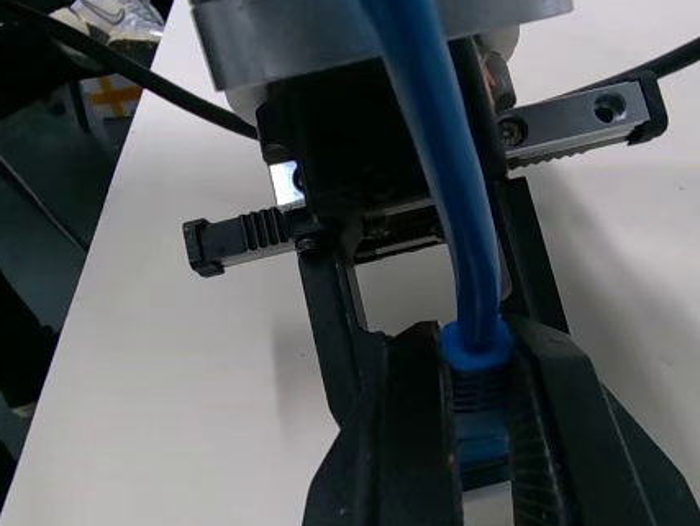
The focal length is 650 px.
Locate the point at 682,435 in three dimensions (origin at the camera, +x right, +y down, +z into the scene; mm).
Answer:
(85, 44, 158)

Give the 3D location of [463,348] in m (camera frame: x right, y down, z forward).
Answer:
(0.015, 0.011, 0.084)

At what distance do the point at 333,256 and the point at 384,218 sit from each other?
12mm

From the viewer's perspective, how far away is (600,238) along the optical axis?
0.207 meters

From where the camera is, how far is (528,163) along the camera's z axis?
0.424 feet

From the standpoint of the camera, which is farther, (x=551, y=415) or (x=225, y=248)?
(x=225, y=248)

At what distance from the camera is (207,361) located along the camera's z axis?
20.7 cm

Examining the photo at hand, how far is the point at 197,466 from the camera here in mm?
183

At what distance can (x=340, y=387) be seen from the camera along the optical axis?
0.120 meters

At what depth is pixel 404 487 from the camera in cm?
6.2

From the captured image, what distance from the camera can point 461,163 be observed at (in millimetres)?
65

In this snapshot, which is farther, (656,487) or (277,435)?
(277,435)

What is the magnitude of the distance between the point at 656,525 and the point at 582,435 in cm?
1.1

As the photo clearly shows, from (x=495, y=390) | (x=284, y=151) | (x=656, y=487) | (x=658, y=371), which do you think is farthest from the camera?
(x=658, y=371)

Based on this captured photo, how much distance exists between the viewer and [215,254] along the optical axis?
0.468 feet

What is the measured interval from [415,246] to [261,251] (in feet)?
0.111
